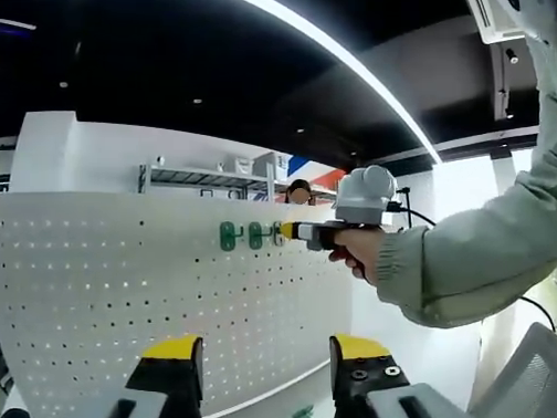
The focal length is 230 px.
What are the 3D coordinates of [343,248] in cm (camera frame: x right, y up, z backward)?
(8.8, -5.2, -30.6)

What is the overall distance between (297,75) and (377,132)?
6.958 ft

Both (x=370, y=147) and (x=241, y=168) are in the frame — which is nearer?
(x=241, y=168)

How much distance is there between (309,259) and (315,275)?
0.040 metres

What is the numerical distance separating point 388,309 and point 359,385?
0.916 metres

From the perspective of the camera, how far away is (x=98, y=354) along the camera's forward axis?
0.608ft

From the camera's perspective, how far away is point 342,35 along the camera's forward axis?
1.863m

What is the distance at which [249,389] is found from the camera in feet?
1.049

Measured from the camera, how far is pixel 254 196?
3.595 m

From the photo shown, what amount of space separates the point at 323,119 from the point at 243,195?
1701 mm

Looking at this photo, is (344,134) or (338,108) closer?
(338,108)

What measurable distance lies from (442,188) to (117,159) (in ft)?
20.325

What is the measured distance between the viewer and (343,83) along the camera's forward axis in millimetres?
2602

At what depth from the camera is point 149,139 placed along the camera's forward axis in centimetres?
258.3

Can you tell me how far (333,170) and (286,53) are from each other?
332.7 cm

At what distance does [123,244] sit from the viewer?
0.786ft

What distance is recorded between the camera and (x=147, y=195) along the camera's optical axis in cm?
26.7

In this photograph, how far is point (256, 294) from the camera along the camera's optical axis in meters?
0.360

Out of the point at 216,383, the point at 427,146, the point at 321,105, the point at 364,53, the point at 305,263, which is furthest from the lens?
the point at 427,146

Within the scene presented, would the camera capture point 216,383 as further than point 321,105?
No

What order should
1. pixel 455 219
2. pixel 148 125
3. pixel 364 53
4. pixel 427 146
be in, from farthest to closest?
pixel 427 146, pixel 148 125, pixel 364 53, pixel 455 219

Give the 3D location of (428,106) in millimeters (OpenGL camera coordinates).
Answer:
(2434, 1696, -2954)

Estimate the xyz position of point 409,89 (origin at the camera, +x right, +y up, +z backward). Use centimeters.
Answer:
(186.1, 172.1, -260.9)
